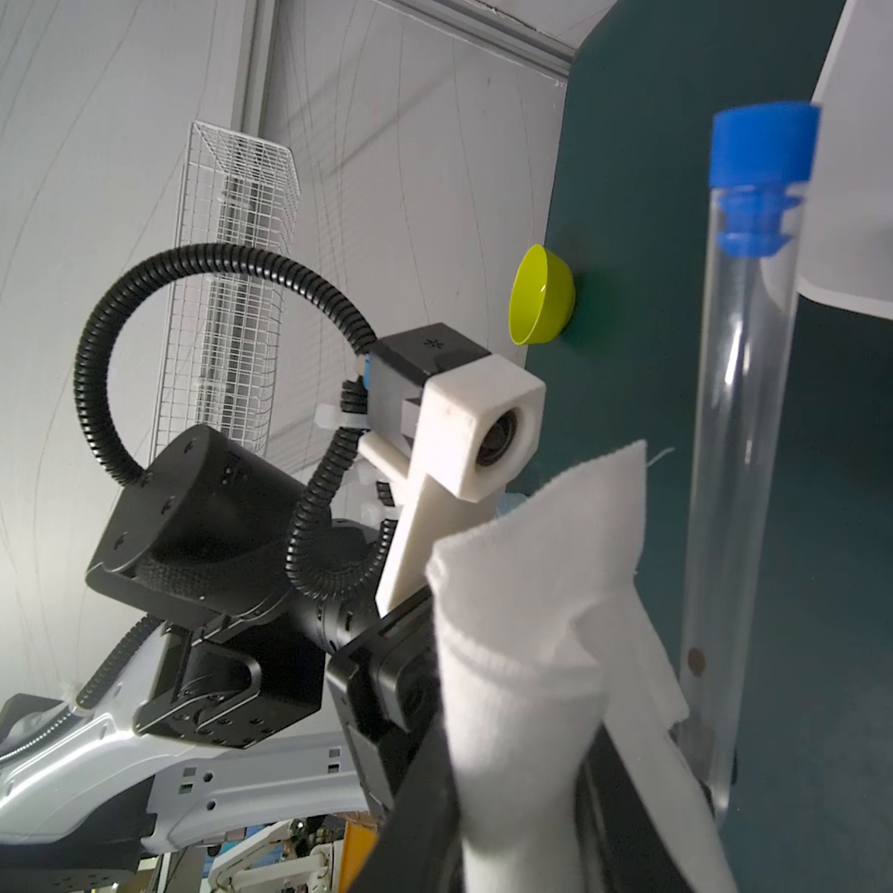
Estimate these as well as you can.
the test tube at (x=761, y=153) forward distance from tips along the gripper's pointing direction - 1.4cm
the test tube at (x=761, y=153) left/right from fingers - right 3.4cm
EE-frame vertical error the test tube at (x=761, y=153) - up 8.9cm
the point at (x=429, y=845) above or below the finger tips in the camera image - below
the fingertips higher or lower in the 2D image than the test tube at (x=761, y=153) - lower
